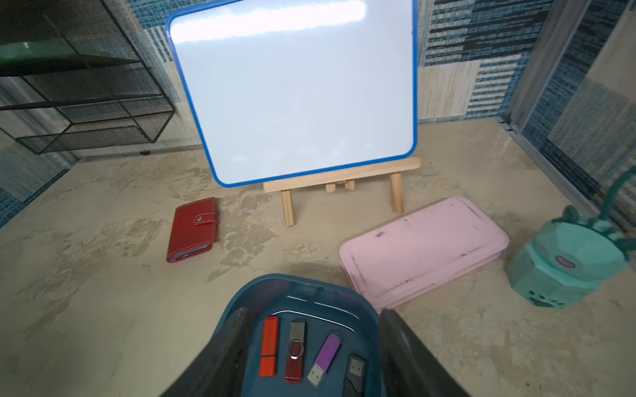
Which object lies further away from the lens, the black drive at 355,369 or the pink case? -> The farther one is the pink case.
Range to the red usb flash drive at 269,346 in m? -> It's about 0.257 m away.
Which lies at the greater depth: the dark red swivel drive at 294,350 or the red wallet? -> That would be the red wallet.
